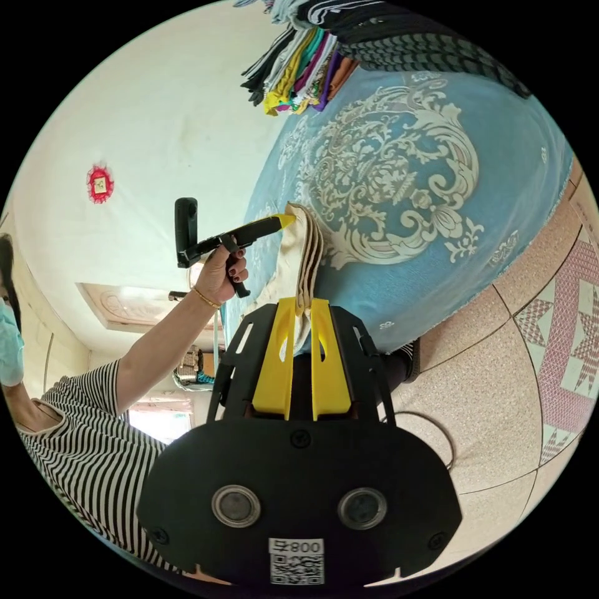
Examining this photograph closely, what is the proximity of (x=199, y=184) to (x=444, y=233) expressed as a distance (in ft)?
3.455

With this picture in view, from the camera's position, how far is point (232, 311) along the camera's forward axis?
105.2cm

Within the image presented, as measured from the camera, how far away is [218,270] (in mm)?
271

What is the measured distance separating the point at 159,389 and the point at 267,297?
10.043 feet

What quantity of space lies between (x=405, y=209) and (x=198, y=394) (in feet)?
10.702

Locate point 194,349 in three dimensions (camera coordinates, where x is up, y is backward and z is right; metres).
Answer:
(-0.602, -2.140, -1.457)

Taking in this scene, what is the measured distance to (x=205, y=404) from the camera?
93.30 inches

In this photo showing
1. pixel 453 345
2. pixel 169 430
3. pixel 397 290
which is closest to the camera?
pixel 397 290

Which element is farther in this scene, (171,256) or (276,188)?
(171,256)

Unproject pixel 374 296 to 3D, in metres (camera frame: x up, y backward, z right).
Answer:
(0.013, -0.206, 0.093)

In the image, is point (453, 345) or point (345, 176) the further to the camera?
point (453, 345)

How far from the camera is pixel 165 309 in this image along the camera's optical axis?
64.85 inches

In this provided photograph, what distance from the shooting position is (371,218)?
0.186 metres

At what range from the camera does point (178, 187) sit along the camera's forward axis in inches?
26.48

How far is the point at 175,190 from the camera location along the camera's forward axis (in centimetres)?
67.8

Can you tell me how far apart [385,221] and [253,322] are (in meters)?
0.177

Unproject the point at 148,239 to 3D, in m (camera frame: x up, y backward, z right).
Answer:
(0.451, -0.876, -1.034)

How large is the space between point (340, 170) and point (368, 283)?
0.664ft

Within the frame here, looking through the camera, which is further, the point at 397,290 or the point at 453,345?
the point at 453,345

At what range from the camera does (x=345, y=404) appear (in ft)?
0.197

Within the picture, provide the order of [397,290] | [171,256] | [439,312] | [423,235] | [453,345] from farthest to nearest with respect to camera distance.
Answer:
1. [171,256]
2. [453,345]
3. [439,312]
4. [397,290]
5. [423,235]

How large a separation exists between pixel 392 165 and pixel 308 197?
0.206m

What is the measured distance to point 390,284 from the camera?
0.616 feet
